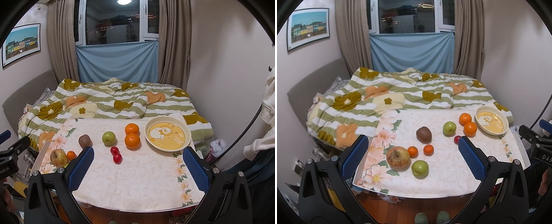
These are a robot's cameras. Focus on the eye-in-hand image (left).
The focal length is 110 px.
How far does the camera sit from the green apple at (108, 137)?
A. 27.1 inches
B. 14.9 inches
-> B
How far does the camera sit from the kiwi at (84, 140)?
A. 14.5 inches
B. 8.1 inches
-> A
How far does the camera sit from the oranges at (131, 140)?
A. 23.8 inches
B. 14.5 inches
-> B
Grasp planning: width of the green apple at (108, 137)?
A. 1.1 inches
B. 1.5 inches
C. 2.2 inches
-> C
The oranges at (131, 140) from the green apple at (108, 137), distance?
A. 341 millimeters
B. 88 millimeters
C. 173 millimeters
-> B
